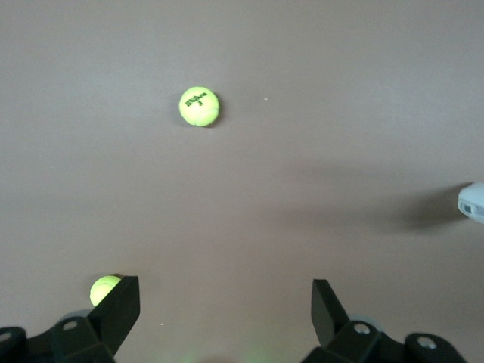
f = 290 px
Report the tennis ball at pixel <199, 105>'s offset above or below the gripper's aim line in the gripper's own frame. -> 6.6 inches up
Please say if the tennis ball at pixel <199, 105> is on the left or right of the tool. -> left
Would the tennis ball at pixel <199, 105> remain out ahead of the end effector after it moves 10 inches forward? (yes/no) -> yes
